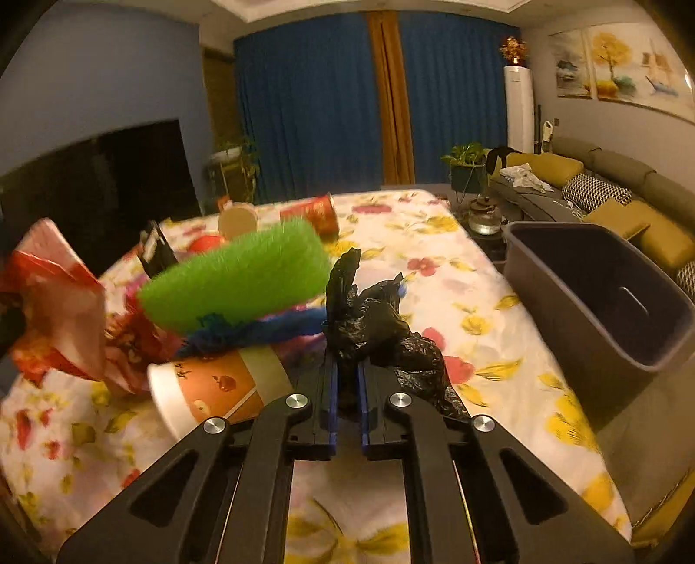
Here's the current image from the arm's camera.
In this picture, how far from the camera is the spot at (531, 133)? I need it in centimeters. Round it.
Somewhere near 220 centimeters.
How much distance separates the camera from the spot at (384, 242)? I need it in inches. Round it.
Somewhere near 15 inches.
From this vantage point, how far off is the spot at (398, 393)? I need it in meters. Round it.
Approximately 0.08 meters.
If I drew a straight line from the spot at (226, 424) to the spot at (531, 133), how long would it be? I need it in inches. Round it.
Best guess: 140 inches.
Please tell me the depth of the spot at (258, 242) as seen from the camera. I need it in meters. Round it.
About 0.13 meters.
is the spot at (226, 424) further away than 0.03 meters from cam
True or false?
true
